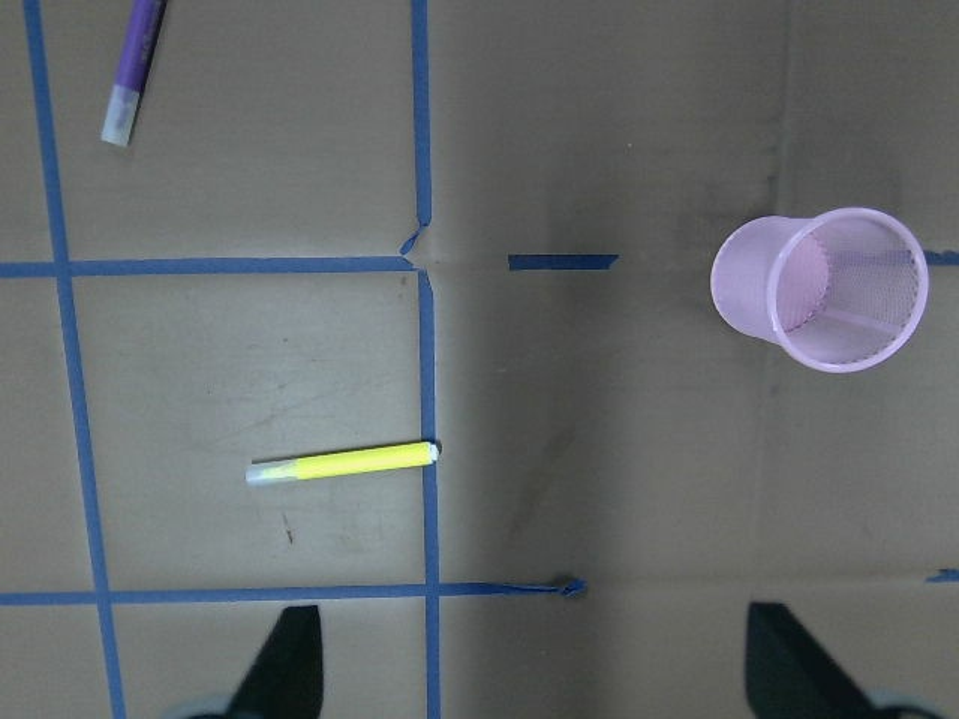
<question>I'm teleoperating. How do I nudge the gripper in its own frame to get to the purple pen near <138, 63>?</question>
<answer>left 22.7 cm, then up 21.4 cm, then forward 29.4 cm</answer>
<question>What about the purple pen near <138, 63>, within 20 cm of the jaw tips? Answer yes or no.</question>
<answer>no</answer>
